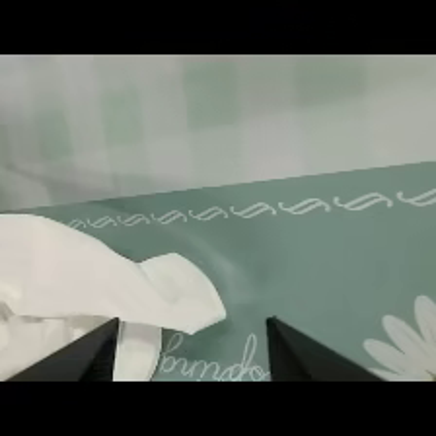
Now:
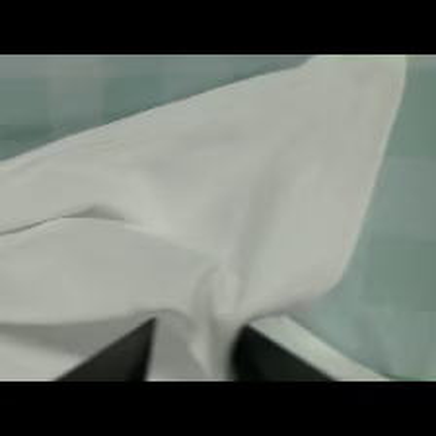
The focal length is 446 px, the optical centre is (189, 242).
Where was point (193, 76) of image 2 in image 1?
out of view
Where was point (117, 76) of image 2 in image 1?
out of view
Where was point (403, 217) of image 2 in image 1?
out of view
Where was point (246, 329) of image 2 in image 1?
on the gripper
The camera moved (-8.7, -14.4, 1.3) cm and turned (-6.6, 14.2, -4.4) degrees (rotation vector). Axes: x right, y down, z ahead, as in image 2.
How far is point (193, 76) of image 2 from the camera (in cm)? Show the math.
In image 1: out of view, so can't triangulate
Depth ≈ 25.1 cm
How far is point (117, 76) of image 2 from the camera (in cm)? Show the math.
In image 1: out of view, so can't triangulate
Depth ≈ 26.6 cm
